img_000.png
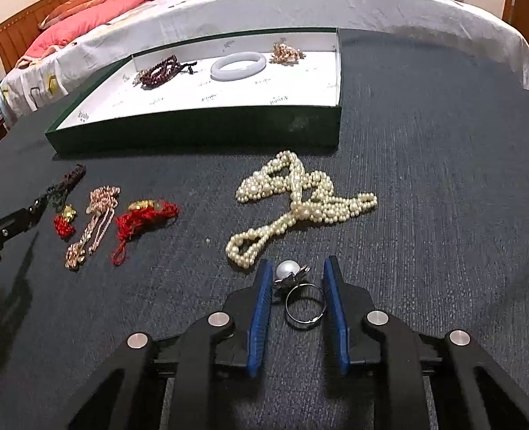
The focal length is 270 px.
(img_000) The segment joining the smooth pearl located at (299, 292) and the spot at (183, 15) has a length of 62.0 centimetres.
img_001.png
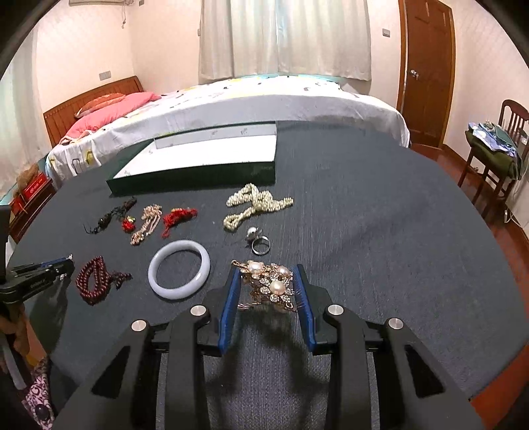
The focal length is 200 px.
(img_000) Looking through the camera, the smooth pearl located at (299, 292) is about 12.8 centimetres away.
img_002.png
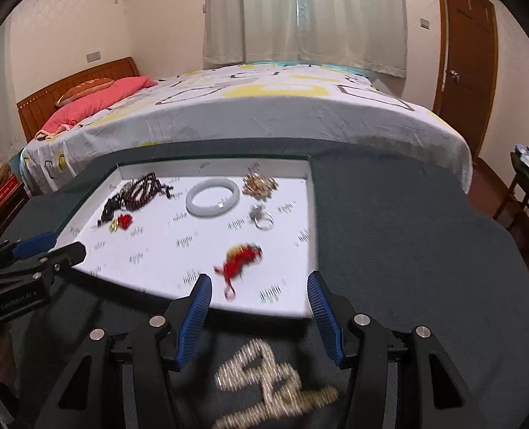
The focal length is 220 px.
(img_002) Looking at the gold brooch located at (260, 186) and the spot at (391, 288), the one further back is the gold brooch located at (260, 186).
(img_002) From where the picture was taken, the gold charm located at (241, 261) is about 18.9 centimetres away.
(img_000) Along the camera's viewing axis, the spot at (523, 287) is 9.7 centimetres out.
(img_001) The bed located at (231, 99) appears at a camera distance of 55.8 centimetres.
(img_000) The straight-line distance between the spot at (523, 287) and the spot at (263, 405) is 15.1 centimetres.
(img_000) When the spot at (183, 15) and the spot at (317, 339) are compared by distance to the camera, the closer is the spot at (317, 339).
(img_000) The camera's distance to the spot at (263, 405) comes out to 9.8 centimetres.
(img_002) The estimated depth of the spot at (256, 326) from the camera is 15.2 centimetres.
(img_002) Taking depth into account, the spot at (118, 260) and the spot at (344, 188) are 29.9 centimetres apart.
